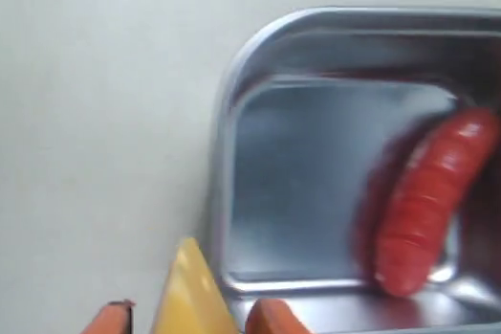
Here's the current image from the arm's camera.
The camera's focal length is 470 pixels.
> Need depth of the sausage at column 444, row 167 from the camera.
215 millimetres.
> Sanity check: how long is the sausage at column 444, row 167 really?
93 millimetres.
